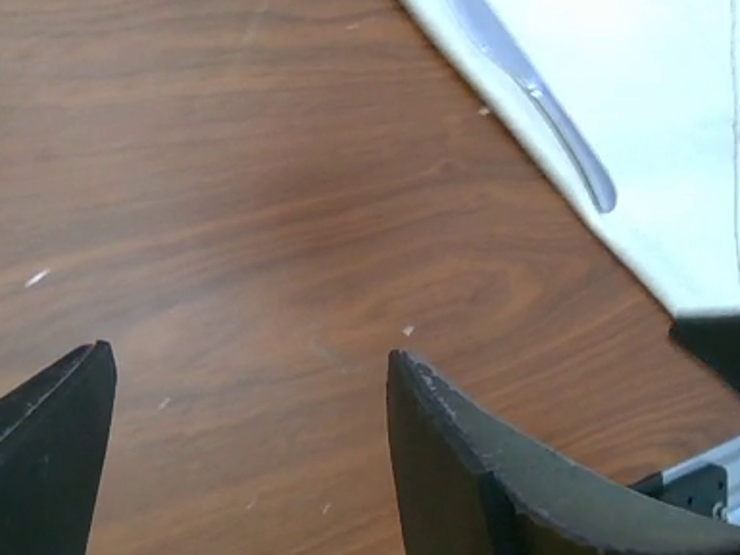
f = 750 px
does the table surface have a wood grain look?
Yes, the surface shows a brown wood grain.
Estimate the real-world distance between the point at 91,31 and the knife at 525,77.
0.27 m
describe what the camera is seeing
A silver knife lies on a white cloth at the upper right of a brown wood-grain table dotted with small pale flecks, with dark gripper fingers along the bottom.
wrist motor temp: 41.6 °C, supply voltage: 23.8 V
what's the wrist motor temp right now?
The wrist motor is at 41.6 °C.
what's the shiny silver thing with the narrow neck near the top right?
A table knife.
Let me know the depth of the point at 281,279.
0.39 m
